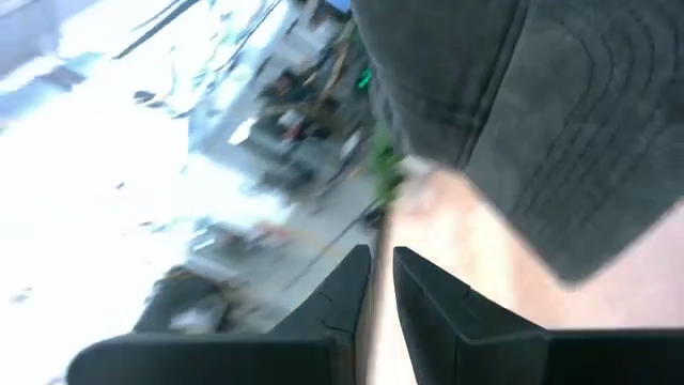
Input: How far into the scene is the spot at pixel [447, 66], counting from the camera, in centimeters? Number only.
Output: 16.6
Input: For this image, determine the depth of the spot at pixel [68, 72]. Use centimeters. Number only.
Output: 295.8
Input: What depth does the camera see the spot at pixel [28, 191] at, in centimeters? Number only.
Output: 278.5
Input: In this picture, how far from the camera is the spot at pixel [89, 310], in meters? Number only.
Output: 2.812
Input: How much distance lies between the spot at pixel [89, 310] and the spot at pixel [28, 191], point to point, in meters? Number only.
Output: 1.085
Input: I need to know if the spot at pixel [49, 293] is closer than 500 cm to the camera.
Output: yep
